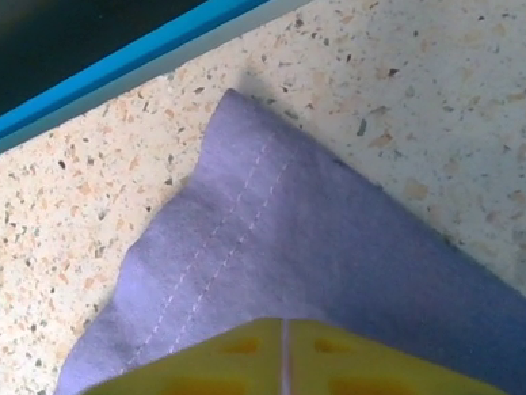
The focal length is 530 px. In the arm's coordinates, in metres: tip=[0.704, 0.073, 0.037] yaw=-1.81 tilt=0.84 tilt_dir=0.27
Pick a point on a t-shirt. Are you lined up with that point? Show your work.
T-shirt: at (289, 235)
Where the gripper would land if lowered straight down: (319, 336)
Error right in the image: about -0.006 m
Error up in the image: about 0.020 m
Image right, in the arm's axes = (cos(yaw), sin(yaw)) = (cos(-1.81), sin(-1.81)) = (-0.237, -0.972)
Image up, in the arm's axes = (-sin(yaw), cos(yaw)) = (0.972, -0.237)
Move = error right * image right + error up * image up = -0.006 * (-0.237, -0.972) + 0.020 * (0.972, -0.237) = (0.021, 0.001) m
Target = tip + move = (0.704, 0.073) + (0.021, 0.001) = (0.725, 0.074) m
Length of the move = sqrt(0.021^2 + 0.001^2) = 0.021 m
Lined up (within 0.02 m)? 0.021 >= 0.02, so no
